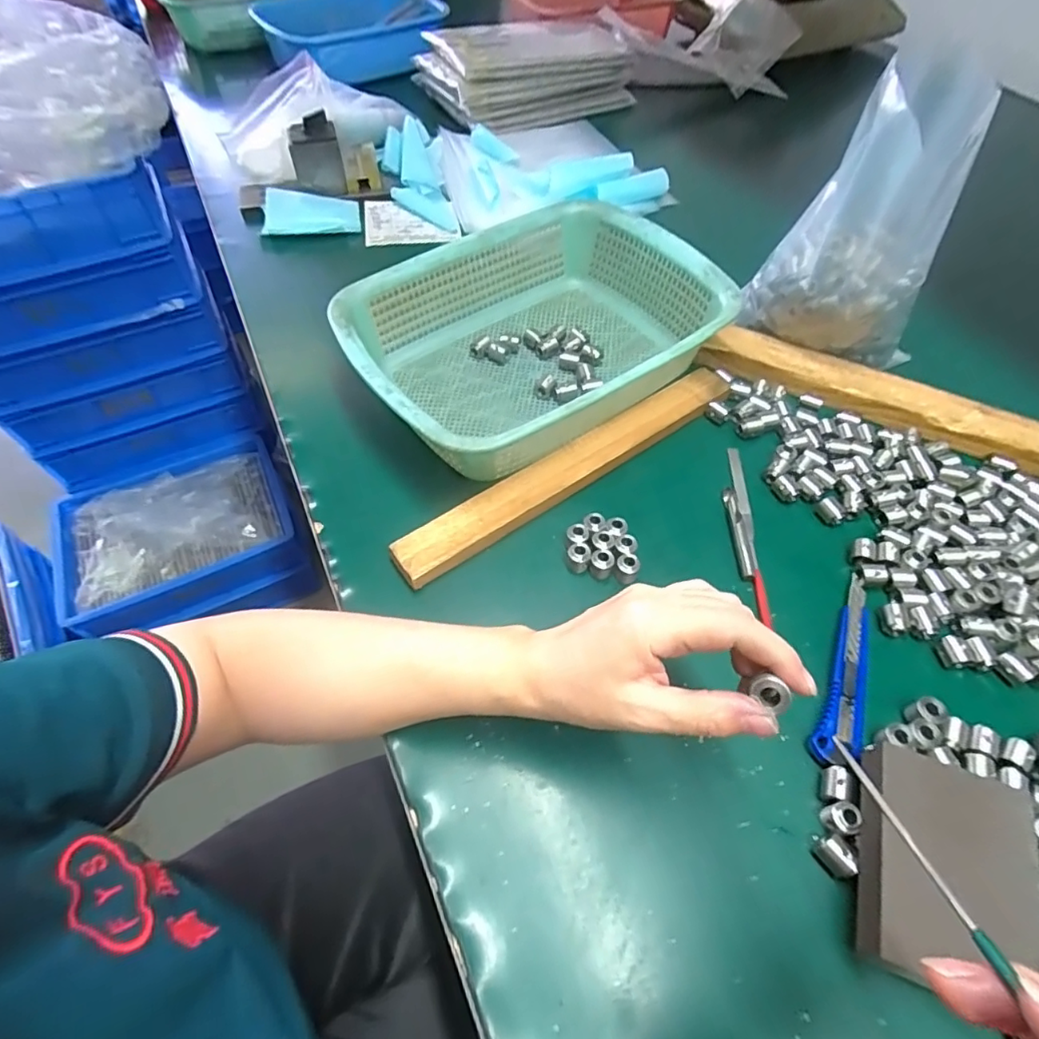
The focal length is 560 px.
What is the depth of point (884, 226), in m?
0.400
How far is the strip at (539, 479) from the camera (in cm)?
44.1
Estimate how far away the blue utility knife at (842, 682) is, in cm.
35.4
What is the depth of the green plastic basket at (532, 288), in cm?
48.2
